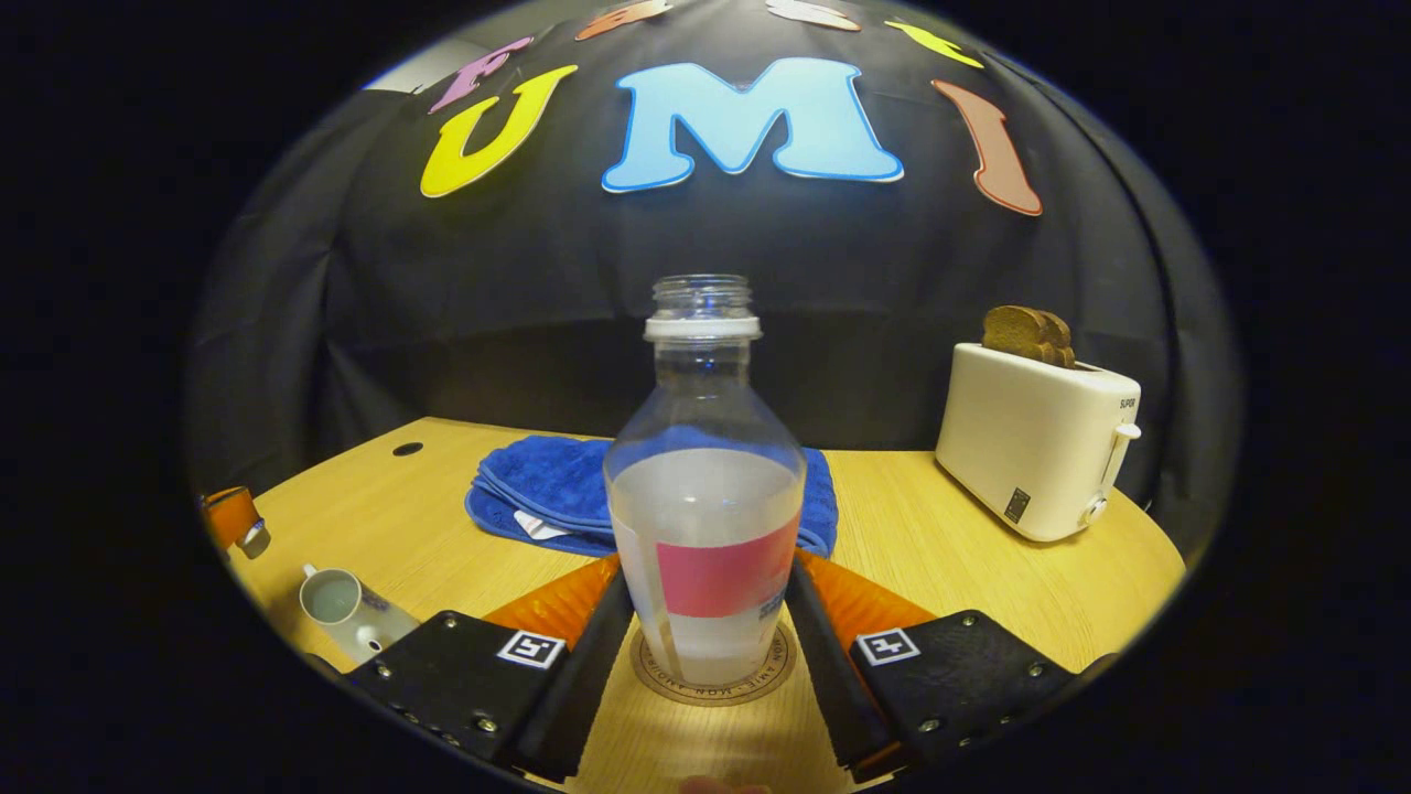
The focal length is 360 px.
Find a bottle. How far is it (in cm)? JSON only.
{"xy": [702, 464], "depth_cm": 9.3}
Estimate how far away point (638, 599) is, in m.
0.110
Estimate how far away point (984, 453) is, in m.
0.263
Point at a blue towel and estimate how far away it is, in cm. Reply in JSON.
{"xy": [541, 475], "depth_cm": 30.7}
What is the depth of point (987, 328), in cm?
27.5
